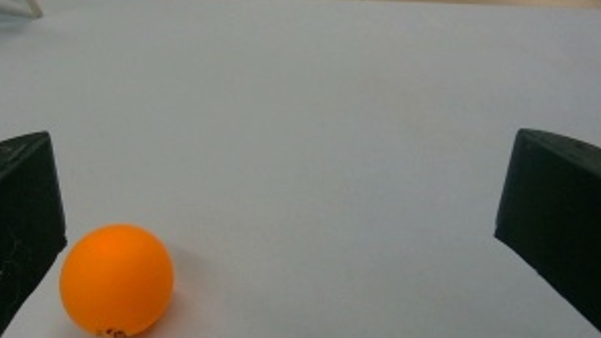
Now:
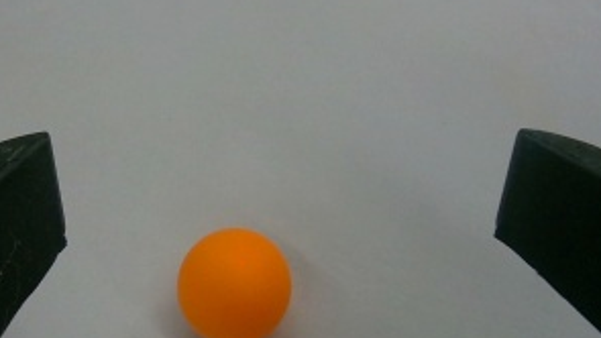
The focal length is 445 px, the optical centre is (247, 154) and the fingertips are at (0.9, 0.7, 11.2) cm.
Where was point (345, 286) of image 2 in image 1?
[235, 269]
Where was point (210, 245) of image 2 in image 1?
[88, 241]
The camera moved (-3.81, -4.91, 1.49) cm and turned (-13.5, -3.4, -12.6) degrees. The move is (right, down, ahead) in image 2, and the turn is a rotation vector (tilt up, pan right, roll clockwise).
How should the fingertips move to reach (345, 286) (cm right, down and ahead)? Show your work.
Match in image 1: (235, 269)
Lens distortion: small
Corrected for the turn = (235, 269) rotated by (13.5, 3.4, 12.6) degrees = (249, 160)
Shift in y = 160 - 286 = -126 px
Pixels from centre = 160 - 154 = 6 px
Depth = (focal length * move down - pixels from centre * move ahead) / shift = (445 * (-4.91) - 6 * 1.49) / (-126) = (-2184.95 - 8.94) / (-126) = -2193.89 / (-126) = 17.4 cm
Right of the camera = (x - centre x) * depth / focal length = (345 - 247) * 17.4 / 445 = 3.8 cm
Down from the camera = (y - centre y) * depth / focal length = (286 - 154) * 17.4 / 445 = 5.2 cm
From the fingertips = (right, down, depth) - fingertips = (3.8, 5.2, 17.4) - (0.9, 0.7, 11.2) = (2.9, 4.5, 6.2) cm
Would closing now pinch that exact spot? no
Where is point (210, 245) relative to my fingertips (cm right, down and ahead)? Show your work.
Match in image 1: (88, 241)
Lens distortion: small
Corrected for the turn = (88, 241) rotated by (13.5, 3.4, 12.6) degrees = (115, 102)
Shift in y = 102 - 245 = -143 px
Pixels from centre = 102 - 154 = -52 px
Depth = (focal length * move down - pixels from centre * move ahead) / shift = (445 * (-4.91) - (-52) * 1.49) / (-143) = (-2184.95 - (-77.48)) / (-143) = -2107.47 / (-143) = 14.7 cm
Right of the camera = (x - centre x) * depth / focal length = (210 - 247) * 14.7 / 445 = -1.2 cm
Down from the camera = (y - centre y) * depth / focal length = (245 - 154) * 14.7 / 445 = 3.0 cm
From the fingertips = (right, down, depth) - fingertips = (-1.2, 3.0, 14.7) - (0.9, 0.7, 11.2) = (-2.1, 2.3, 3.5) cm
Would closing now pinch that exact spot? no
